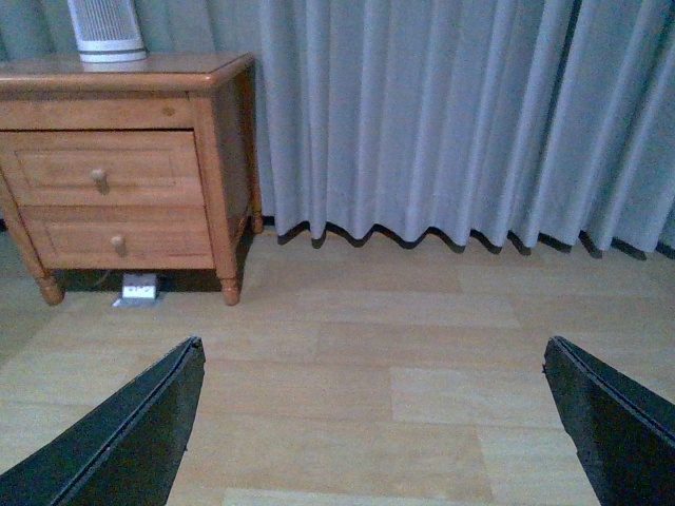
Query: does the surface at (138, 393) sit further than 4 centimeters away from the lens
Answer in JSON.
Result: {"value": true}
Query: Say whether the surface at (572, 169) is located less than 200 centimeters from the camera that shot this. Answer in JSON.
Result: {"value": true}
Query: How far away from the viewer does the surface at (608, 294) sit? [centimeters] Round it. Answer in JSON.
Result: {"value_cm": 103}
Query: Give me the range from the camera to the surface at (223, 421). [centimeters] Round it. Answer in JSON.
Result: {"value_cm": 73}
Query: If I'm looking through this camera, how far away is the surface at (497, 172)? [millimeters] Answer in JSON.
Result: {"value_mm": 1119}
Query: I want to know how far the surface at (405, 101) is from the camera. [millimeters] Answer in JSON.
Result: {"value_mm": 1036}
